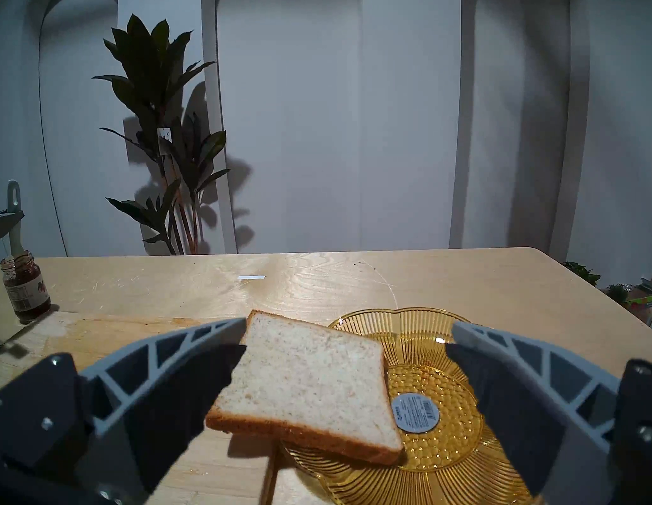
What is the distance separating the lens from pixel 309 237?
1.938 meters

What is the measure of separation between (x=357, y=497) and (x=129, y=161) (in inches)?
76.49

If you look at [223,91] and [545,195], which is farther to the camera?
[545,195]

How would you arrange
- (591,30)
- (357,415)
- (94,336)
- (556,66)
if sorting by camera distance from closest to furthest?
(357,415)
(94,336)
(591,30)
(556,66)

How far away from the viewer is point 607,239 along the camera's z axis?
1665mm

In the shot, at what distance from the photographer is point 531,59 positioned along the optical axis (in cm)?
151.4

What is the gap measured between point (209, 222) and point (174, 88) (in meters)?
0.716

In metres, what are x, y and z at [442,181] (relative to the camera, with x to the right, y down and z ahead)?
(0.629, -0.382, 1.602)

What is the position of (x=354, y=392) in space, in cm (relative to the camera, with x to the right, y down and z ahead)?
(2.1, 10.8, 23.4)

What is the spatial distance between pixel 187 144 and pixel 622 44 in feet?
8.288

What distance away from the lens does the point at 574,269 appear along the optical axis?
5.056 feet

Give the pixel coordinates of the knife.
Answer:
(16,241)

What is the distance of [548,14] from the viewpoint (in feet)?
4.611

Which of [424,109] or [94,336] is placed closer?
[94,336]

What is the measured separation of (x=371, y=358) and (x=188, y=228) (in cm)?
164.3

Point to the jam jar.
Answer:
[25, 287]

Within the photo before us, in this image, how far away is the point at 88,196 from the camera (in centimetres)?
189.0

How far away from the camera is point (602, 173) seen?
1524 millimetres

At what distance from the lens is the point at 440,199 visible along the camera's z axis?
5.373 feet

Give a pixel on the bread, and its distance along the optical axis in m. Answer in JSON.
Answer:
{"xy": [311, 380], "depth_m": 0.233}
